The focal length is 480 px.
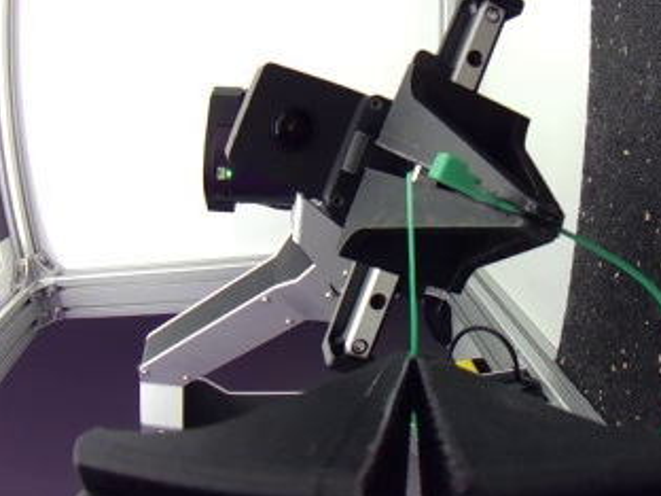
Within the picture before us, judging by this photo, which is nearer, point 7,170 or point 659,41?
point 659,41

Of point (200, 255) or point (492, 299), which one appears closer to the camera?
point (492, 299)

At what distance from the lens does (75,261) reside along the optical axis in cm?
78.3

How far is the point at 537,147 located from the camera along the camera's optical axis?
1.575 ft

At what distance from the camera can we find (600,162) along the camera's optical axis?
34.7 centimetres

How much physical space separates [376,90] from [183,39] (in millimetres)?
314

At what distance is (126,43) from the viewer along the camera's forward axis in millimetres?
663

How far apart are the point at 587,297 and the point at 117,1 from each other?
76.1 cm

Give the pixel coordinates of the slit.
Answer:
[450,172]

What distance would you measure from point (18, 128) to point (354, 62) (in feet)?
1.931

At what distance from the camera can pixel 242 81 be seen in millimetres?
700

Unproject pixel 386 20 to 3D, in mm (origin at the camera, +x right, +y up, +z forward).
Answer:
(76, 349, 678)

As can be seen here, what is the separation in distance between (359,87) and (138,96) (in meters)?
0.351

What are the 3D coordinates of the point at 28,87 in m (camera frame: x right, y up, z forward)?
(-0.526, 0.258, 0.670)

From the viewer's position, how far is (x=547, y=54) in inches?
16.89

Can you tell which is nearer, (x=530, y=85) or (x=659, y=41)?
(x=659, y=41)

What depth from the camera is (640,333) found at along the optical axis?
0.307m

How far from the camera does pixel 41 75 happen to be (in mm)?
666
